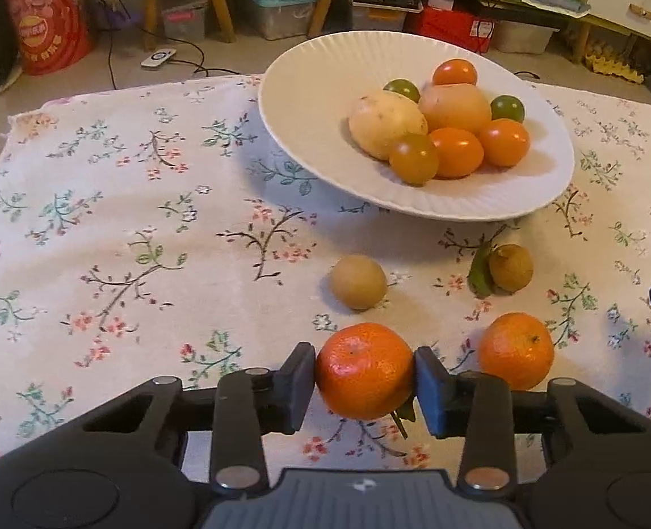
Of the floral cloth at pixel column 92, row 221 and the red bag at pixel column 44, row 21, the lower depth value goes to the floral cloth.
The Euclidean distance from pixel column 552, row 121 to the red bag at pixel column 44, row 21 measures 121.9 cm.
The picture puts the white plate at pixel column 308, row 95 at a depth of 27.0 cm.
